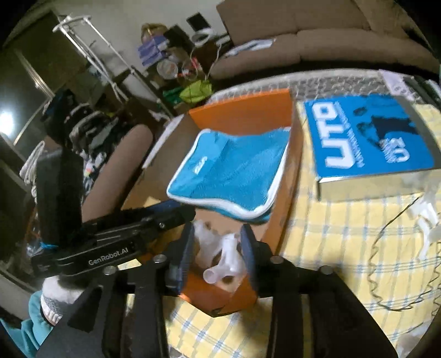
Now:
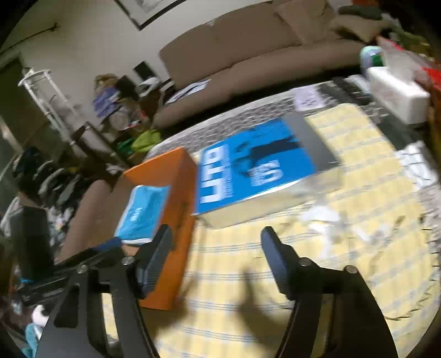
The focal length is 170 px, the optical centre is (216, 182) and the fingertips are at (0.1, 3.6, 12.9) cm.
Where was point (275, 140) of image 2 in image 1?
[394, 117]
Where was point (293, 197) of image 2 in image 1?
[404, 186]
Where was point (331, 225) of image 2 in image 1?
[430, 225]
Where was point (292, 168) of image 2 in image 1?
[416, 154]
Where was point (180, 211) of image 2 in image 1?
[295, 170]
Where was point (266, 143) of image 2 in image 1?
[386, 117]
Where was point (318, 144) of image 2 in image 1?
[430, 138]
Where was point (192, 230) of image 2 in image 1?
[293, 198]
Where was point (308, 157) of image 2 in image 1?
[426, 148]
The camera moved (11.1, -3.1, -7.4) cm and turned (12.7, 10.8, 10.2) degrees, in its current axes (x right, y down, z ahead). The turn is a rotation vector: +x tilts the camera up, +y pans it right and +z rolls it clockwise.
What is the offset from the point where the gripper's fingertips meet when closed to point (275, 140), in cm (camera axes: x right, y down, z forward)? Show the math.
Same point in image 1: (394, 117)
Lens distortion: too large to triangulate
Depth by eye ≈ 26.1 cm
Right of the camera ≈ 9.8 cm
Down from the camera ≈ -6.9 cm
Offset = (right, down, depth) - fingertips = (9.8, -6.9, 26.1) - (0.1, 3.6, 12.9) = (9.7, -10.5, 13.2) cm
Between the fingers? no
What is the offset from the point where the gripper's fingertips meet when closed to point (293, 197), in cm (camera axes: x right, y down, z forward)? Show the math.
Same point in image 1: (404, 186)
Lens distortion: too large to triangulate
Depth by eye ≈ 22.0 cm
Right of the camera ≈ 10.8 cm
Down from the camera ≈ 2.1 cm
Offset = (right, down, depth) - fingertips = (10.8, 2.1, 22.0) - (0.1, 3.6, 12.9) = (10.7, -1.5, 9.1) cm
Between the fingers? no
